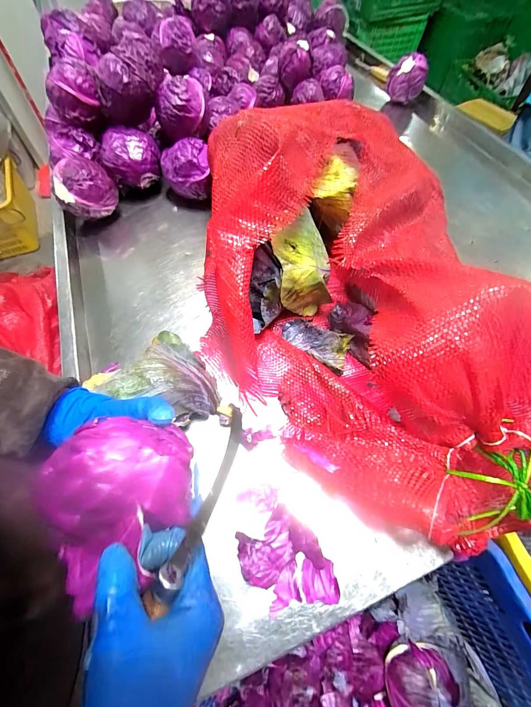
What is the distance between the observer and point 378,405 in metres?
0.40

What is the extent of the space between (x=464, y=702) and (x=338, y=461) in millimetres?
567

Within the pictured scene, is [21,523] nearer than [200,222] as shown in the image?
Yes

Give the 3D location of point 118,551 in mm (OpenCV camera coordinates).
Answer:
(-93, 126, 189)

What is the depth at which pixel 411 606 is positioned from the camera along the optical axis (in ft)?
2.23

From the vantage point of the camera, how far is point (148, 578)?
0.607ft

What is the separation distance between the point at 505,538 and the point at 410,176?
0.70 m

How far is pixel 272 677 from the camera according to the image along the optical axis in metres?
0.52

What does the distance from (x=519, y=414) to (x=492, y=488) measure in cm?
11.6

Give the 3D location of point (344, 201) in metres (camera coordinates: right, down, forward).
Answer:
(0.134, -0.258, 0.506)

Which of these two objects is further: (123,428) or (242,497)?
(242,497)

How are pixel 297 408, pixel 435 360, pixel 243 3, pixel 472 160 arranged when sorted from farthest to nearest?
1. pixel 243 3
2. pixel 472 160
3. pixel 297 408
4. pixel 435 360

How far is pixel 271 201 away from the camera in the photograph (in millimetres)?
392

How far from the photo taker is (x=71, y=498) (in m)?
0.21

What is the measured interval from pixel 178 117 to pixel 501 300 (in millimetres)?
704

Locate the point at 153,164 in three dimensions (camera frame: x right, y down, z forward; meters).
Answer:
(-0.251, -0.422, 0.664)

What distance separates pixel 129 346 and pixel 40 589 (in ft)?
1.08

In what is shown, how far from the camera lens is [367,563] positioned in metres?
0.35

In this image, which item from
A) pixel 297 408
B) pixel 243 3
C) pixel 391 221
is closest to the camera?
pixel 297 408

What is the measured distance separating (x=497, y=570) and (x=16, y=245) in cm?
255.6

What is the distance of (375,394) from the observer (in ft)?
1.48

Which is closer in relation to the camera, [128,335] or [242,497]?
[242,497]

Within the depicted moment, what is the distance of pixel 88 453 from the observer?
0.21m
